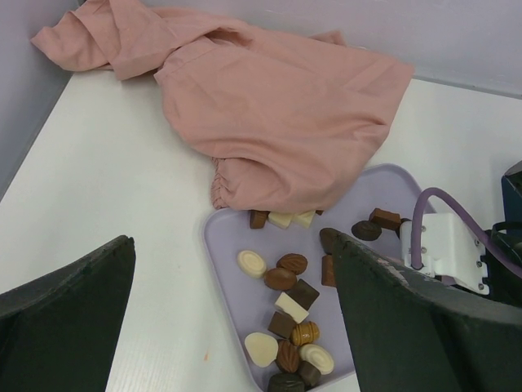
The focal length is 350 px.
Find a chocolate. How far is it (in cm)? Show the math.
Pixel: (293, 261)
Edge pixels: (281, 257), (306, 268)
Size in the image = sqrt((306 - 281)^2 + (268 - 257)^2) = 27 px
Physical size ≈ 3.1 cm
Distance = focal length * physical size / size in the image = 350 * 3.1 / 27 = 40.2 cm
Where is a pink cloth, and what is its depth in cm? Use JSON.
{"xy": [280, 100], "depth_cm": 48.6}
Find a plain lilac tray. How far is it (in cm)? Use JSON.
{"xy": [386, 189], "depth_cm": 48.6}
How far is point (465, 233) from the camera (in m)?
0.299
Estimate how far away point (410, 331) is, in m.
0.082
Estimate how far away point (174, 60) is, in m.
0.469
